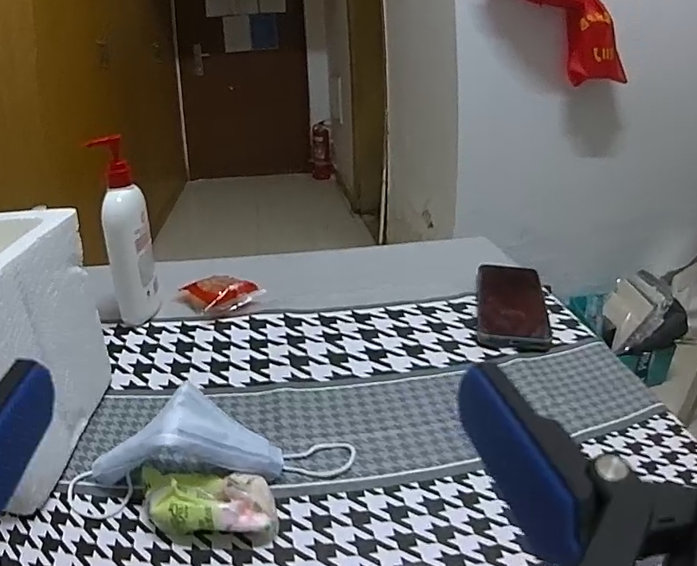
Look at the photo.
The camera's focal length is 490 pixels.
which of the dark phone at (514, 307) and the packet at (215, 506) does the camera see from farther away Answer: As for the dark phone at (514, 307) and the packet at (215, 506), the farther away is the dark phone.
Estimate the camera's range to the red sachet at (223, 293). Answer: In camera coordinates, the red sachet at (223, 293) has a depth of 50.2 cm.
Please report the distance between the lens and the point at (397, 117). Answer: The image puts the point at (397, 117) at a depth of 196.8 cm.
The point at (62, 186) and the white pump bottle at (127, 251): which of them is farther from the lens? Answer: Of the point at (62, 186) and the white pump bottle at (127, 251), the more distant from the viewpoint is the point at (62, 186).
